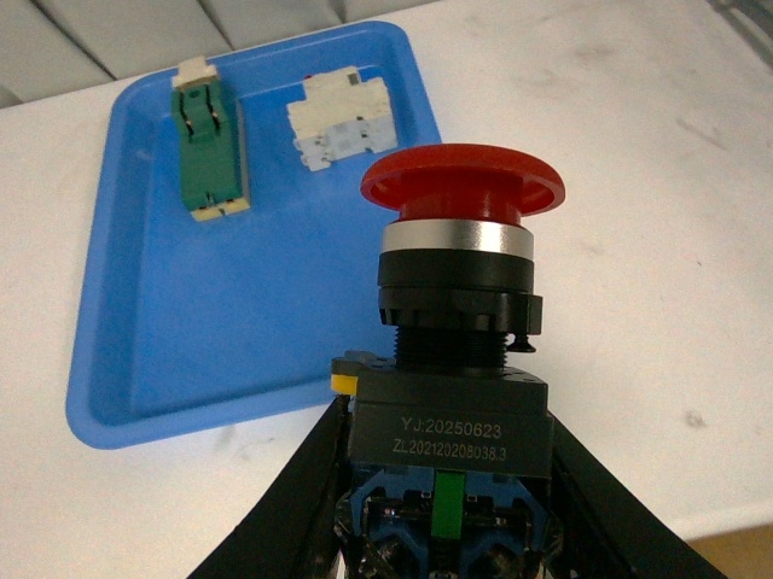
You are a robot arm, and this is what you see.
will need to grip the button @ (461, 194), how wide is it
1.2 centimetres
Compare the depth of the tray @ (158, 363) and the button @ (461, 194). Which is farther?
The tray
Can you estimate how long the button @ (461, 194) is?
3.4 centimetres
